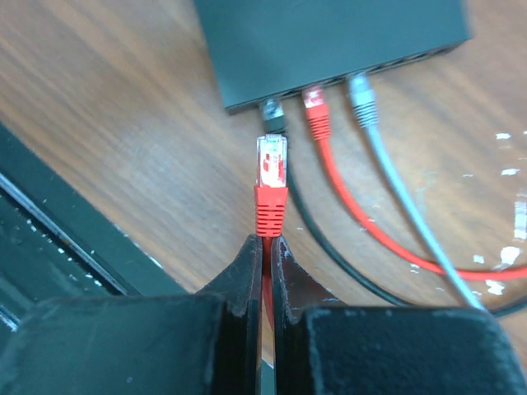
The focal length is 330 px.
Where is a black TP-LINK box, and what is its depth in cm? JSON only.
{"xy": [273, 47], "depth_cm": 19.4}
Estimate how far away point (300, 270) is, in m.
0.102
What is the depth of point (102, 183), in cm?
22.4
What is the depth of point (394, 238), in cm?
22.9
